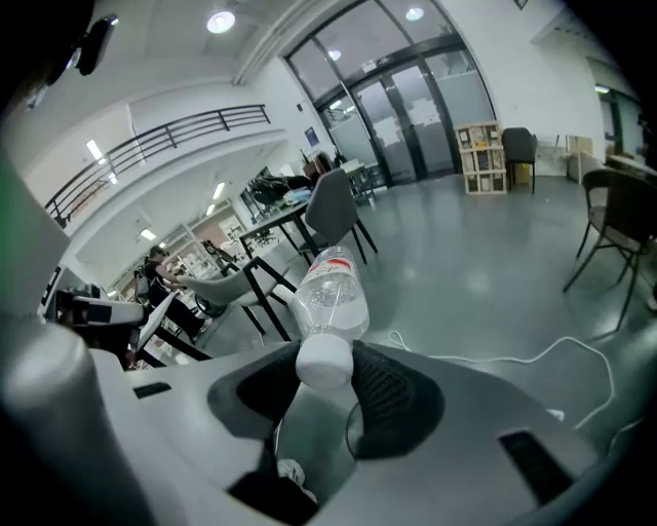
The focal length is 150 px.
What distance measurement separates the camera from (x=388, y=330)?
2.591 ft

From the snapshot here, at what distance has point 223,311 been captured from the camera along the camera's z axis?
1997 millimetres

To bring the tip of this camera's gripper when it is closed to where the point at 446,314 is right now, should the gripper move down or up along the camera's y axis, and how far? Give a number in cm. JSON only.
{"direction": "down", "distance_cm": 20.0}

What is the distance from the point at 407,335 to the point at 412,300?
0.237m

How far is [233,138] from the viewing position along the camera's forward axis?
2.497m

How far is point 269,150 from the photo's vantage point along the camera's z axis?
12.803 feet

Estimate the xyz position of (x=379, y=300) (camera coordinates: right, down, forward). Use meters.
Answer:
(0.349, 0.222, 0.990)

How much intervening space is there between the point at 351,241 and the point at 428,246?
35.29 inches

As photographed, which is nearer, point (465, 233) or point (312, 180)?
point (465, 233)

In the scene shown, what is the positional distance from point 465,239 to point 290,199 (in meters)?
1.445

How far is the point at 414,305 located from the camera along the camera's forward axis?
829 mm

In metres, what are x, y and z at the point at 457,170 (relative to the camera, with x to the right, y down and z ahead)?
(2.634, -1.958, 2.283)

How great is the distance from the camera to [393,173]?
3105 mm

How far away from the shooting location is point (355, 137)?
2965mm

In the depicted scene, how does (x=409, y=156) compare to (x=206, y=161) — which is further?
(x=409, y=156)

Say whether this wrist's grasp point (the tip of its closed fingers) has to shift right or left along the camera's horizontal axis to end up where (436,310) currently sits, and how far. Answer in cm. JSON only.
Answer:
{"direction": "right", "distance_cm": 61.0}

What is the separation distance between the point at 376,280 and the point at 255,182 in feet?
4.207

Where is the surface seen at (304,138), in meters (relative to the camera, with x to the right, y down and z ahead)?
(-0.566, -3.273, 3.269)

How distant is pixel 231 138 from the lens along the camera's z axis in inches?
96.82

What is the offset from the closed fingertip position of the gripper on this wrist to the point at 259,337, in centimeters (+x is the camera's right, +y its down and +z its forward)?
(-58.2, 56.3, 112.5)

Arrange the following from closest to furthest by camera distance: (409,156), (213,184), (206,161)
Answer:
(206,161), (409,156), (213,184)

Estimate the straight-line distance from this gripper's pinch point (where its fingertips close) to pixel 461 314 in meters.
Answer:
0.900

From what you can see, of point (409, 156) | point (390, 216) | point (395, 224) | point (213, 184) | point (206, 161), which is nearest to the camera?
point (395, 224)

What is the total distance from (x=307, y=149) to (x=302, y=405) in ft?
15.414

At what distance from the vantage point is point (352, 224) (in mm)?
1082

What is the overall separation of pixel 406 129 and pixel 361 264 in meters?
3.190

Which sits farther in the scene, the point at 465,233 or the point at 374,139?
the point at 374,139
